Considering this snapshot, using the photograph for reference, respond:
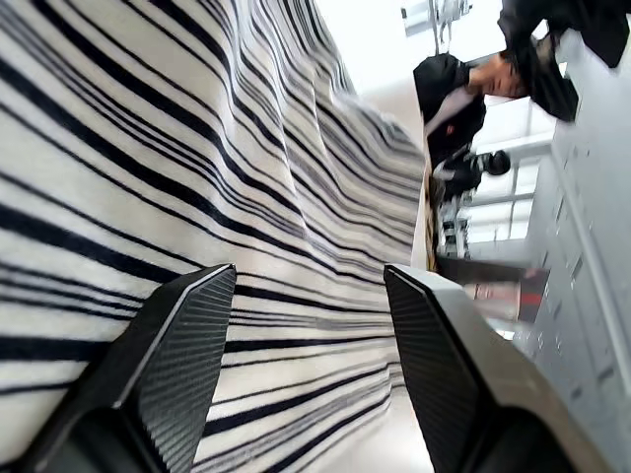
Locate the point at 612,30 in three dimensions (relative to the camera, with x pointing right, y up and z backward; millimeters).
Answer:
(227, 171, -217)

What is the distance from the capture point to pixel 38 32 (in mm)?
67

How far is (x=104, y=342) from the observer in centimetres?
7.5

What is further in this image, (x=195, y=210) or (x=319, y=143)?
(x=319, y=143)

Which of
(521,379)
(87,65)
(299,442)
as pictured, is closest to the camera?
(521,379)

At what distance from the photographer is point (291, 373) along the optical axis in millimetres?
146

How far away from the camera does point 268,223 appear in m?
0.130

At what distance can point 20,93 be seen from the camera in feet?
0.209

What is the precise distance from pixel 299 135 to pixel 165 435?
0.142 m

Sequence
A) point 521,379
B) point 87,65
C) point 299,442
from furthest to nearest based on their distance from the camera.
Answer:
point 299,442, point 87,65, point 521,379

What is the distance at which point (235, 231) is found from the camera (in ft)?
0.378

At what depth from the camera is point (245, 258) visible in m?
0.119

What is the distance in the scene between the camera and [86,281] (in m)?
0.073

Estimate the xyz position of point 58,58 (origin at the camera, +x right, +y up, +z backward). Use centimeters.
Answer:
(-6.2, 4.8, -7.1)

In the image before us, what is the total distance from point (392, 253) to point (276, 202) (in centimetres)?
17.2

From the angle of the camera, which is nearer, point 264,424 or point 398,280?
point 398,280

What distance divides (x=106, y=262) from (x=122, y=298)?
0.010 metres

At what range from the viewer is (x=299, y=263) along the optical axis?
0.154m

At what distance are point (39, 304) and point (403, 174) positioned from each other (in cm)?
27.4

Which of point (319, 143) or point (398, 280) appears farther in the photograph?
point (319, 143)

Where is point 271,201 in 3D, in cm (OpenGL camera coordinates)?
(-1.8, 2.3, -13.0)

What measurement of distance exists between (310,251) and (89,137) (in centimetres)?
10.2
